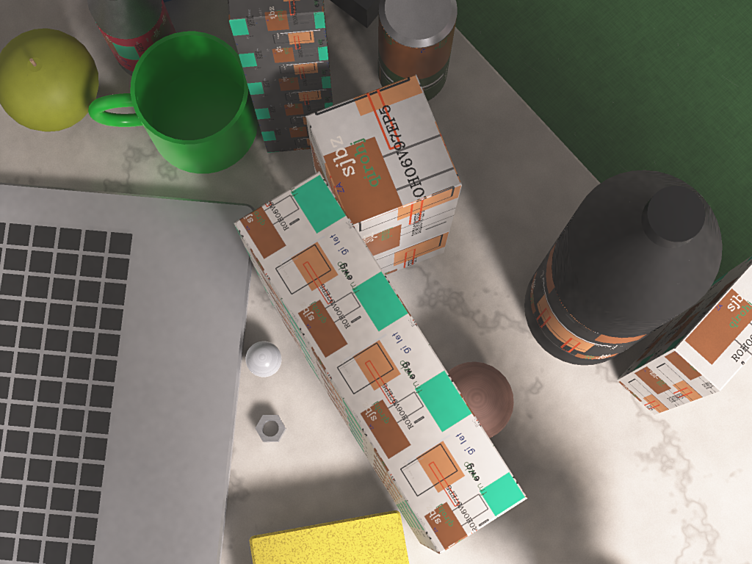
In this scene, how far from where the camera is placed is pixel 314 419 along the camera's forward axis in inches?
38.71

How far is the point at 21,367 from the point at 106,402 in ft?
0.223

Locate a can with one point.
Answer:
(416,42)

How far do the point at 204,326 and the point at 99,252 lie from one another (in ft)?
0.317

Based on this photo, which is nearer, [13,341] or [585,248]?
[585,248]

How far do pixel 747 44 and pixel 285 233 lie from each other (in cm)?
112.9

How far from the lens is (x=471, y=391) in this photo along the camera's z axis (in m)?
0.931

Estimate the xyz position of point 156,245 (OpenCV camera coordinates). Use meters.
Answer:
(-0.163, -0.027, 0.993)

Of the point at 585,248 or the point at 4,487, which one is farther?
the point at 4,487

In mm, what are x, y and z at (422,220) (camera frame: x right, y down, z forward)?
(30, -39, 857)

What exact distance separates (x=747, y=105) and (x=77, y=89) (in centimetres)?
97.7

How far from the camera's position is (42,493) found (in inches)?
37.82

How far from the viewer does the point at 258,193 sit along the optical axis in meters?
1.013

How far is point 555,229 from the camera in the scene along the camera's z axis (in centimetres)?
100.8

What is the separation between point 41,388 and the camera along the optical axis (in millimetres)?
974

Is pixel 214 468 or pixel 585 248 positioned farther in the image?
pixel 214 468

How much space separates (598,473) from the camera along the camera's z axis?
0.977m

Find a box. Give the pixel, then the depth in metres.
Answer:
[388, 171], 0.800 metres

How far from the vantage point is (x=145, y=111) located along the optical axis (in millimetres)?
984
